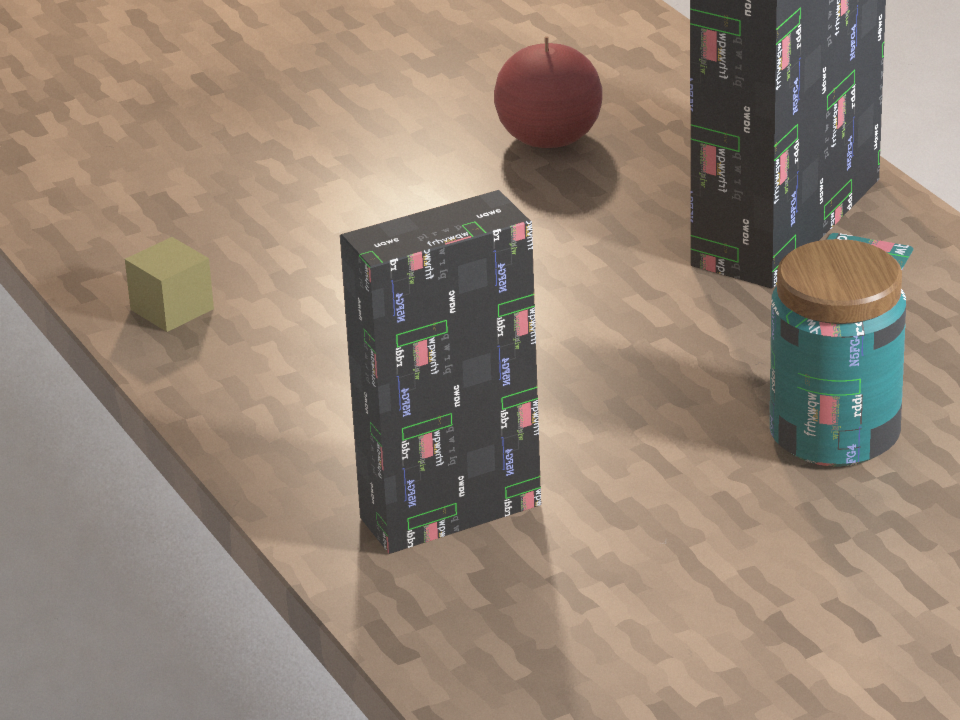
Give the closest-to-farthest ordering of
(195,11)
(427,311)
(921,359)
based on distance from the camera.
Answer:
(427,311), (921,359), (195,11)

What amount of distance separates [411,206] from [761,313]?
257 millimetres

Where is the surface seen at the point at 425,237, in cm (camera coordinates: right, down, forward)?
(-2.8, -6.4, 164.2)

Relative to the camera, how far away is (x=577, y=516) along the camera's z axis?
5.722ft

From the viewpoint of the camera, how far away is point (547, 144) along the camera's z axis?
2069 millimetres

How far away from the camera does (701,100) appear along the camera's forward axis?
1890mm

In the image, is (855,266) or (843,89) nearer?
(855,266)

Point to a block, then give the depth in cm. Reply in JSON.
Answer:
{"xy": [169, 284], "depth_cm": 190.4}

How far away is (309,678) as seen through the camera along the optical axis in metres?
2.662

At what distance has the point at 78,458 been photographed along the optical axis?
9.670 ft

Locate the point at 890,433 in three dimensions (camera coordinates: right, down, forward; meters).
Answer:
(0.230, 0.041, 1.771)

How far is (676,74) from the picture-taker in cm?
216.9

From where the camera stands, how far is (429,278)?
64.59 inches

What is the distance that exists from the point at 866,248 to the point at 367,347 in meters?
0.297

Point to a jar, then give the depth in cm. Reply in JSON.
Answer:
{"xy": [837, 352], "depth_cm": 172.6}

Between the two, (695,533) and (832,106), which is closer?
(695,533)

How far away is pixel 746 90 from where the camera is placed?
1.869 meters

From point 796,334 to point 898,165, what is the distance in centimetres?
164.8

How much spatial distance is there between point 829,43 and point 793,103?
0.166 ft
